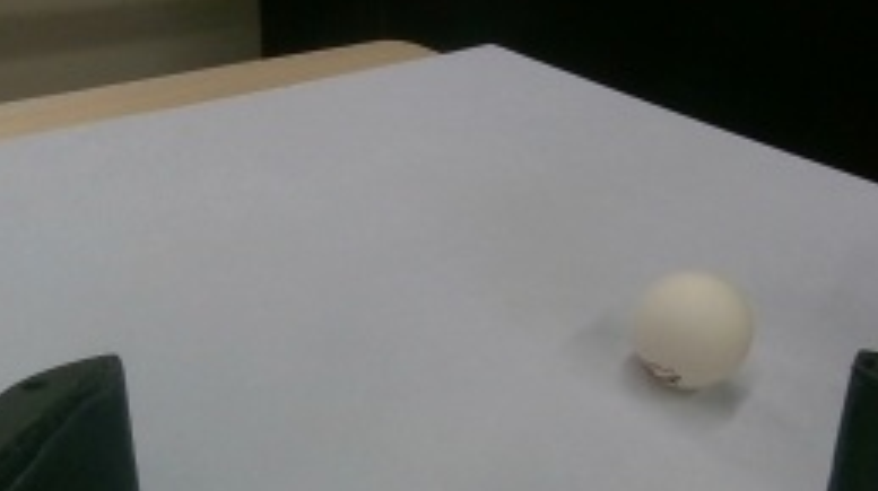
(1) the ball at (693,330) broader than 20 millimeters
Solution: yes
(2) From this vantage point, how far off is the ball at (693,330)?
Solution: 233 millimeters
